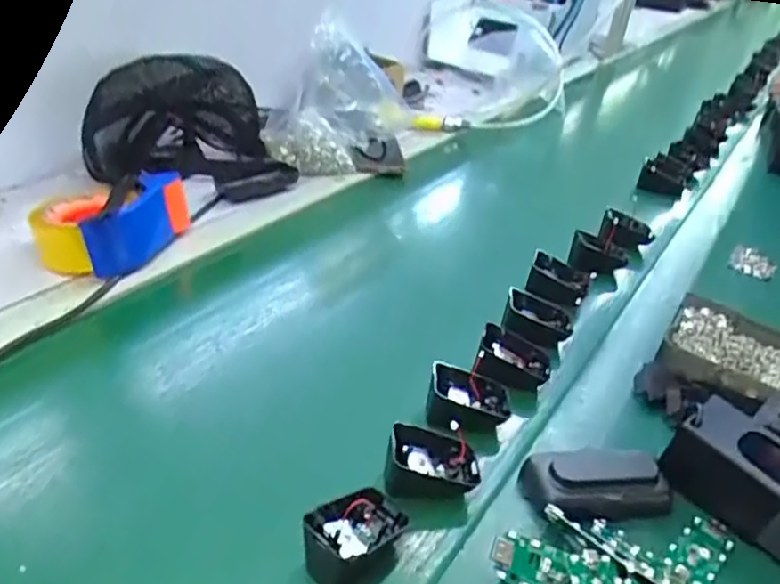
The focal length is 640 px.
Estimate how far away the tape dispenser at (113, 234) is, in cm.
67.7
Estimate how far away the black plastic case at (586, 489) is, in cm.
47.3
